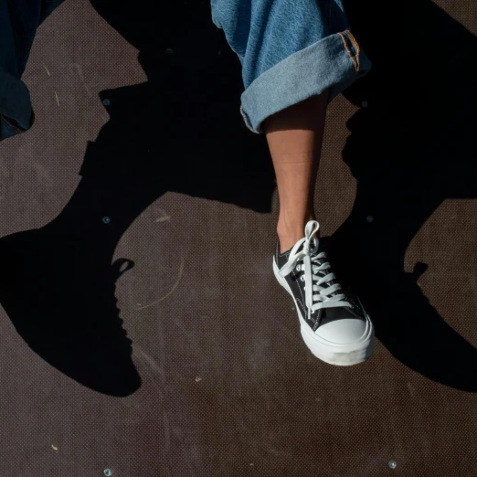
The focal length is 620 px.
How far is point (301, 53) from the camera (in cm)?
82.8
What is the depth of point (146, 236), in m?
1.044
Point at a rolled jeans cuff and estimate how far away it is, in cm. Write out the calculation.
Pixel: (304, 77)
Edge pixels: (241, 111), (360, 48)
Size in pixels = sqrt((360 - 241)^2 + (111 - 48)^2) = 135 px
Real size ≈ 17.9 cm
Depth = focal length * real size / size in pixels = 620 * 17.9 / 135 = 82.2 cm
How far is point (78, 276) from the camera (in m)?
1.029
